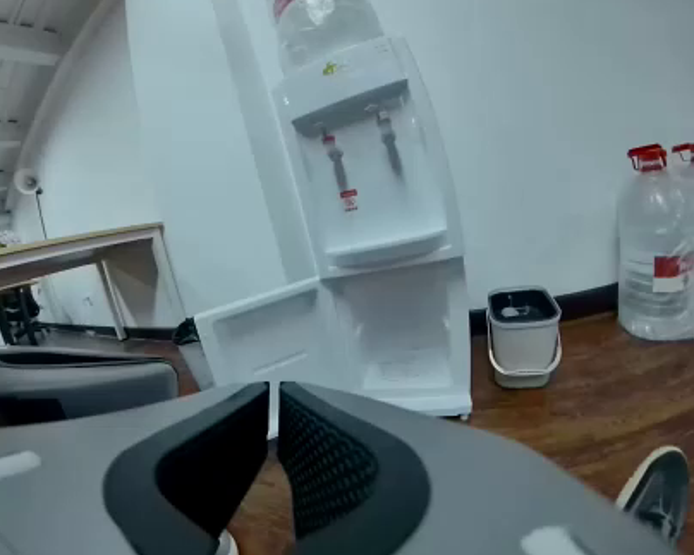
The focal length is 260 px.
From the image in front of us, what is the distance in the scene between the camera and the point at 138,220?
1209 mm

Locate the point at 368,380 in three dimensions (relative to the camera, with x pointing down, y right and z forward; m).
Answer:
(0.249, 0.058, 0.622)

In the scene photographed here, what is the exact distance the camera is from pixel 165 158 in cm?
76.4

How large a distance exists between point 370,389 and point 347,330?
0.596 feet

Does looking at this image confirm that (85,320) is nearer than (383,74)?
No

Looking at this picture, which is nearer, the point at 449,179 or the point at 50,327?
the point at 449,179

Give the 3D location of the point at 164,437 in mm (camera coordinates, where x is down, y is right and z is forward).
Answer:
(45, -46, 53)

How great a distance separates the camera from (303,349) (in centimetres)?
58.2

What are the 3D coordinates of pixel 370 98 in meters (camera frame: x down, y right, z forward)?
(-0.330, 0.058, 0.431)

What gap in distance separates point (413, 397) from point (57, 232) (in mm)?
3296

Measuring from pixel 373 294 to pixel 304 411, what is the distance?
18.15 inches

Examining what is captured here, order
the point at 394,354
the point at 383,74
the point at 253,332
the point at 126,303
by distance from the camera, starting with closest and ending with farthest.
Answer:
the point at 383,74 < the point at 253,332 < the point at 394,354 < the point at 126,303

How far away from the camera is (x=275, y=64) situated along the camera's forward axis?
763 millimetres

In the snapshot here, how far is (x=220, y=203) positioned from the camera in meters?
0.759

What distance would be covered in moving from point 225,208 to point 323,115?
478 millimetres

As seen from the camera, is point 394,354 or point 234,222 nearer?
point 394,354

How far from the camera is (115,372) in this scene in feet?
0.320

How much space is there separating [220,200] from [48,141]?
2861 mm

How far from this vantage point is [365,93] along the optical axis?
1.380 feet

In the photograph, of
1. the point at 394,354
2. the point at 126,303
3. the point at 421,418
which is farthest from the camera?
the point at 126,303

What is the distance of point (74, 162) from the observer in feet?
4.128

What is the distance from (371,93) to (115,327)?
227.8 centimetres

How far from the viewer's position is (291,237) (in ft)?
2.767
